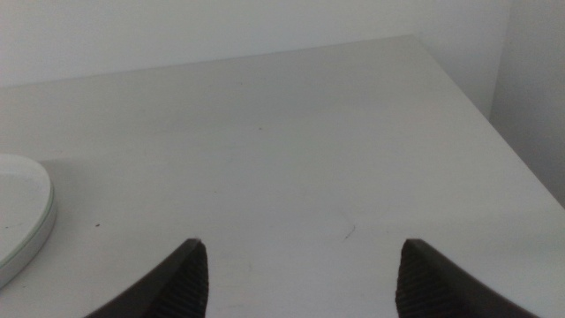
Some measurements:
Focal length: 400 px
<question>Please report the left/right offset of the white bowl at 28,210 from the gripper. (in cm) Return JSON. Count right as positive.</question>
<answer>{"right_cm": -23.3}</answer>
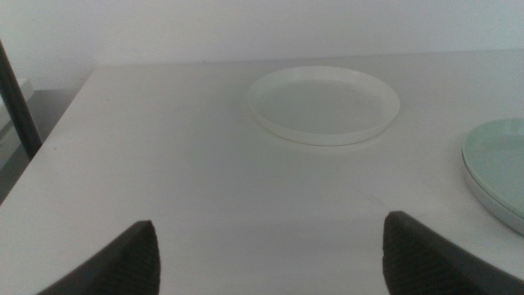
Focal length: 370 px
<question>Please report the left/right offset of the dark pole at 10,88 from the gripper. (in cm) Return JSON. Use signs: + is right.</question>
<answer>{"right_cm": -25.4}</answer>
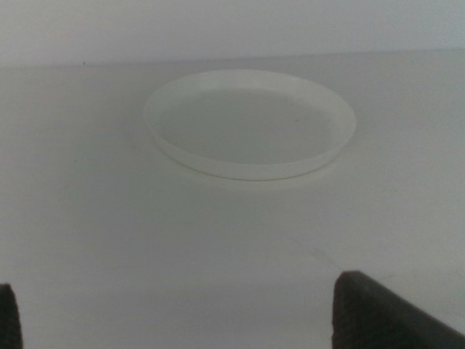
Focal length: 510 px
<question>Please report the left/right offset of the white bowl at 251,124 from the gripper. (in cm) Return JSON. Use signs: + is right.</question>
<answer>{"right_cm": 7.8}</answer>
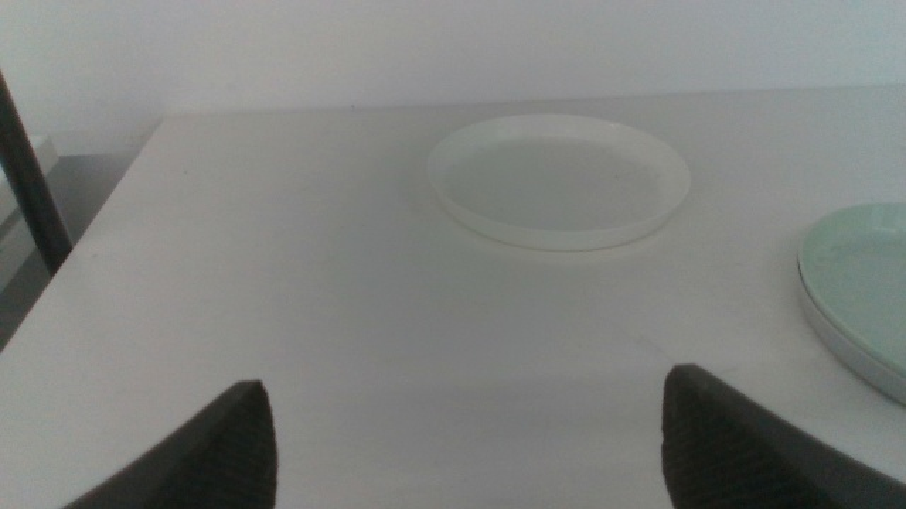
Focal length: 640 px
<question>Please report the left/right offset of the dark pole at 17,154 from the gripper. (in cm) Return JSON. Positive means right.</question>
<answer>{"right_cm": -25.5}</answer>
